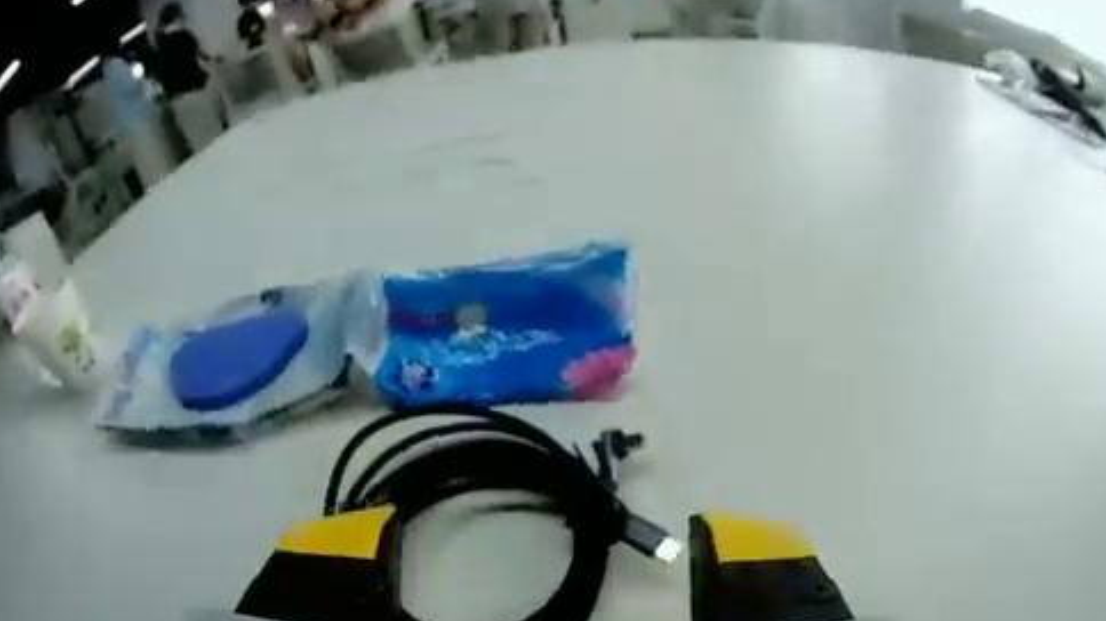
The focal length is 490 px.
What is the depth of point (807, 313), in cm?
23.6
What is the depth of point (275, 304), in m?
0.298
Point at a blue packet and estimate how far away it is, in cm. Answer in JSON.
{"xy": [535, 327], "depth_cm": 24.3}
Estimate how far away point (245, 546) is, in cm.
16.5
